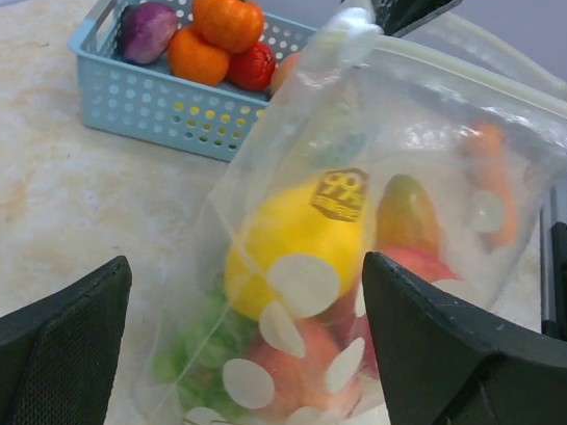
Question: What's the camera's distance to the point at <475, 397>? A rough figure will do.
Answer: About 81 mm.

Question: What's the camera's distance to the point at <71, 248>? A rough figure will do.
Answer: About 330 mm.

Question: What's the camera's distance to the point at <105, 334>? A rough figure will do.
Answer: About 120 mm.

